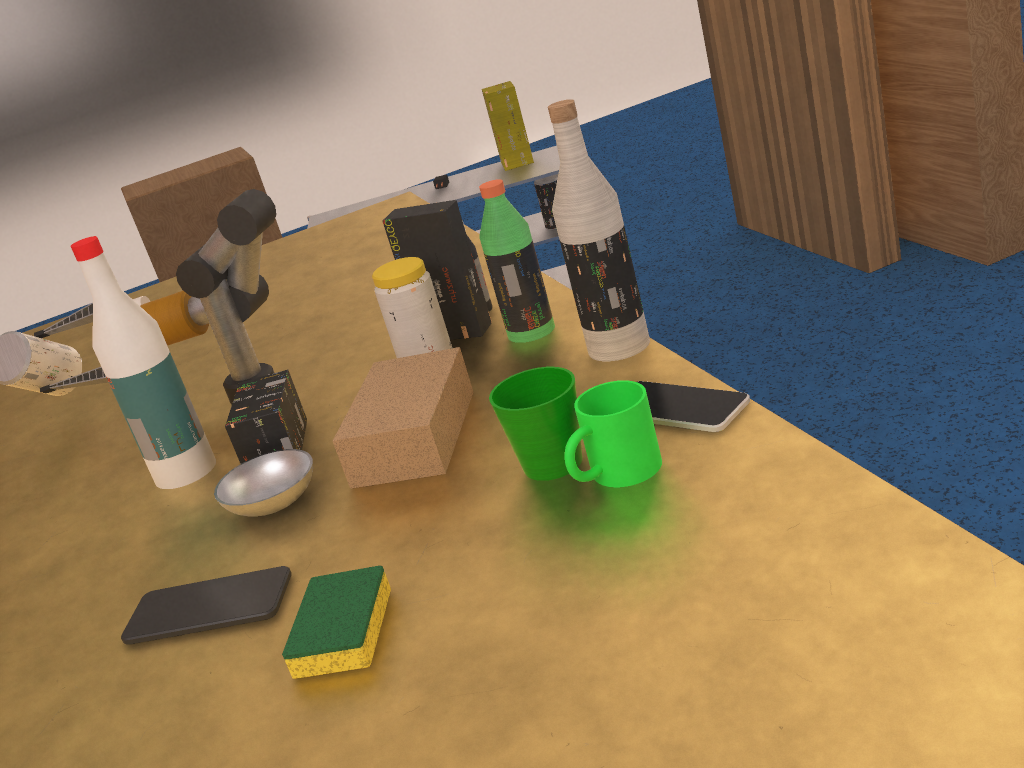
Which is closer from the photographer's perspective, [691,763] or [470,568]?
[691,763]

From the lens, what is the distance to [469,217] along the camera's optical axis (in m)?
5.175

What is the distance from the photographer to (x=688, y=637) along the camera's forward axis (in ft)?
2.936

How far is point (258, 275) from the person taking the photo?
1.484 meters

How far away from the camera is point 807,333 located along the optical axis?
131.04 inches

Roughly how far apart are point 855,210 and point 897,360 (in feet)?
2.129

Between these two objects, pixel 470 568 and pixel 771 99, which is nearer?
pixel 470 568

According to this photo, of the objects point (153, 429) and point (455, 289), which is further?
point (455, 289)

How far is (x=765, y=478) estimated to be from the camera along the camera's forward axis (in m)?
1.062

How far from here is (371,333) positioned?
164.4 cm

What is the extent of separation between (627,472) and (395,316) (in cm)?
44.1

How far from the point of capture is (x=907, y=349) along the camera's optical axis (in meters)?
3.096

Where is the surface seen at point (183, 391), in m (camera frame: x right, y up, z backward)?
(-0.383, -0.009, -1.346)

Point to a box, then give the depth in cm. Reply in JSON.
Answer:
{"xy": [266, 416], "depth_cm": 130.1}

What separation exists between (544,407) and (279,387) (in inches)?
15.61

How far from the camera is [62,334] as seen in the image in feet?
6.630

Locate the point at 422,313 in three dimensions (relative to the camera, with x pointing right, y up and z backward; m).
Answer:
(-0.110, 0.087, -1.423)

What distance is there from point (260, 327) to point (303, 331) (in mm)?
102
